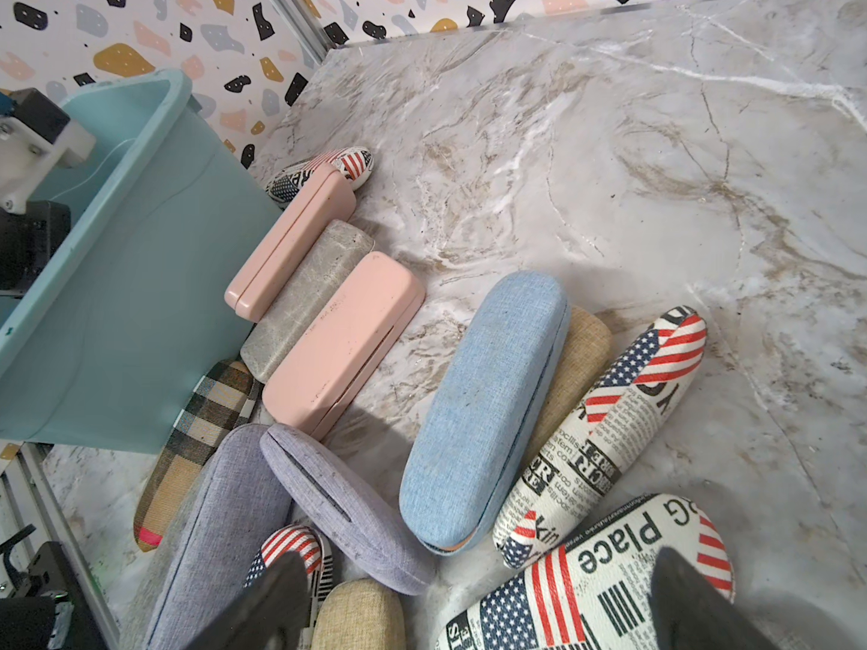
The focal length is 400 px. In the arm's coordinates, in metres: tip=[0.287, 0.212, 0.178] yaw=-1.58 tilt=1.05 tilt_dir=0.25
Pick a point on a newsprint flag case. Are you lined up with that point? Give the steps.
Newsprint flag case: pixel (571, 612)
Going straight down, the gripper lands at: (582, 584)
Offset right in the picture ≈ -0.007 m
Offset up in the picture ≈ -0.011 m
Picture right, in the arm's axes = (cos(yaw), sin(yaw)) = (cos(-1.58), sin(-1.58)) = (-0.009, -1.000)
Picture up, in the arm's axes = (-sin(yaw), cos(yaw)) = (1.000, -0.009)
Move = offset right × picture right + offset up × picture up = -0.007 × (-0.009, -1.000) + (-0.011) × (1.000, -0.009) = (-0.011, 0.007) m
Target = tip + move = (0.287, 0.212) + (-0.011, 0.007) = (0.276, 0.219) m
Distance to move = √((-0.011)² + 0.007²) = 0.013 m
Lined up (within 0.02 m)? 0.013 < 0.02, so yes
